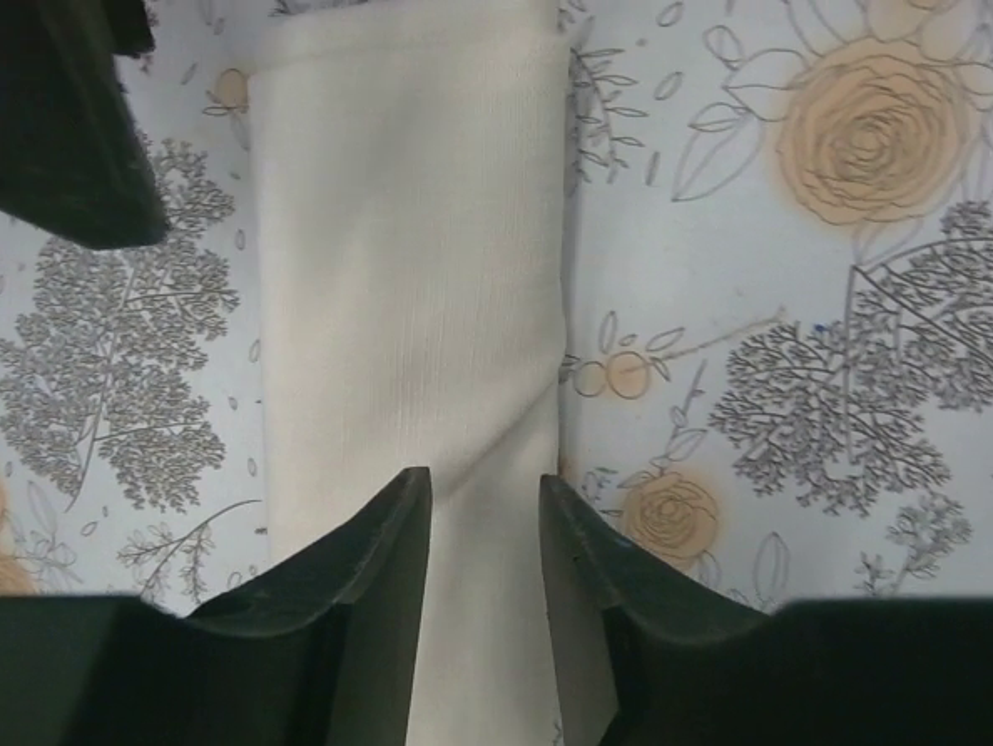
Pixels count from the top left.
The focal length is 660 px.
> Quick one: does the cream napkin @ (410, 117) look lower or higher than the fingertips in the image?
Higher.
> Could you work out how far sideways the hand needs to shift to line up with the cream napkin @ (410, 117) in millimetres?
17 millimeters to the left.
